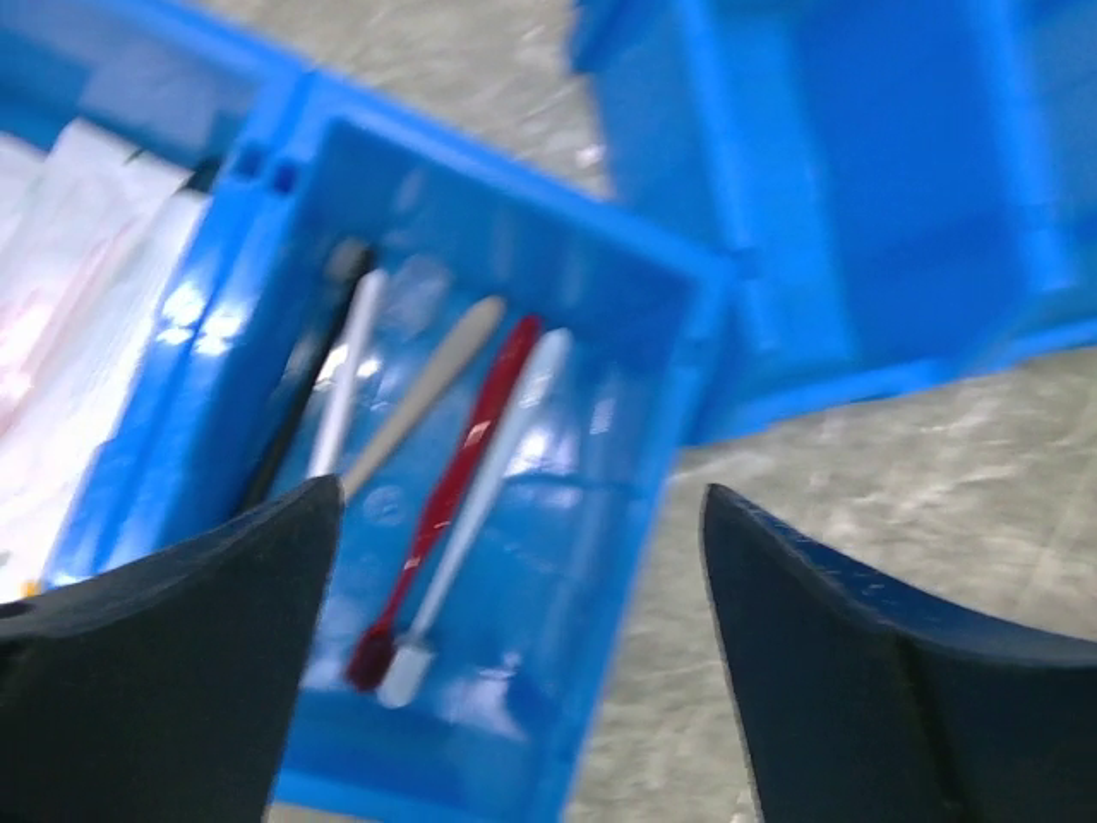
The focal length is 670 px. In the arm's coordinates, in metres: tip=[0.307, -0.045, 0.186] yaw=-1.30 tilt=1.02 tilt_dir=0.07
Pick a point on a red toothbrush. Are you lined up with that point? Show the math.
Red toothbrush: pixel (374, 650)
Going straight down, the gripper lands at: (419, 488)
Error right in the picture ≈ -0.019 m
Error up in the picture ≈ -0.069 m
Picture right, in the arm's axes = (cos(yaw), sin(yaw)) = (cos(-1.30), sin(-1.30)) = (0.267, -0.964)
Picture up, in the arm's axes = (-sin(yaw), cos(yaw)) = (0.964, 0.267)
Move = error right × picture right + error up × picture up = -0.019 × (0.267, -0.964) + (-0.069) × (0.964, 0.267) = (-0.072, 0.000) m
Target = tip + move = (0.307, -0.045) + (-0.072, 0.000) = (0.235, -0.045) m
Length of the move = √((-0.072)² + 0.000²) = 0.072 m
Lined up (within 0.02 m)? 0.072 ≥ 0.02, so no
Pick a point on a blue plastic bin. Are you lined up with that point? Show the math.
Blue plastic bin: pixel (885, 158)
Going straight down, the gripper lands at: (419, 488)
Error right in the picture ≈ 0.217 m
Error up in the picture ≈ 0.167 m
Picture right, in the arm's axes = (cos(yaw), sin(yaw)) = (cos(-1.30), sin(-1.30)) = (0.267, -0.964)
Picture up, in the arm's axes = (-sin(yaw), cos(yaw)) = (0.964, 0.267)
Move = error right × picture right + error up × picture up = 0.217 × (0.267, -0.964) + 0.167 × (0.964, 0.267) = (0.219, -0.165) m
Target = tip + move = (0.307, -0.045) + (0.219, -0.165) = (0.526, -0.210) m
Length of the move = √(0.219² + (-0.165)²) = 0.274 m
Lined up (within 0.02 m)? 0.274 ≥ 0.02, so no
